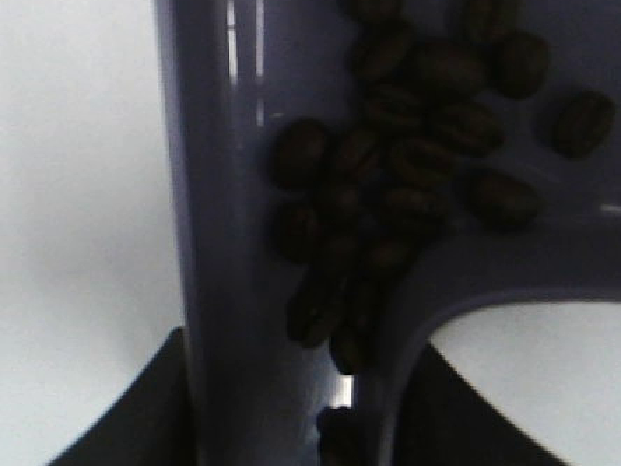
nearer the camera, the spot at [501, 378] or the spot at [399, 91]: The spot at [399, 91].
camera-to-spot at [272, 73] distance: 127 mm.
distance camera to the spot at [234, 45]: 124 mm.
closest between the spot at [604, 374] and the spot at [397, 396]: The spot at [397, 396].
